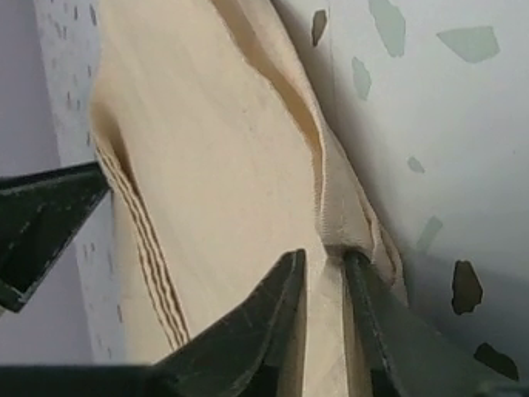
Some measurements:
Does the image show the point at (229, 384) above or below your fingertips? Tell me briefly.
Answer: The point at (229, 384) appears below the fingertips in the image.
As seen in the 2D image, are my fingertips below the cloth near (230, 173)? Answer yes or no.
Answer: Yes.
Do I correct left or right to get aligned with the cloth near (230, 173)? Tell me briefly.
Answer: In this image, the cloth near (230, 173) sits on the gripper's left.
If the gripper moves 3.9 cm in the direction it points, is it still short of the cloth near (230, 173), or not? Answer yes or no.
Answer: yes
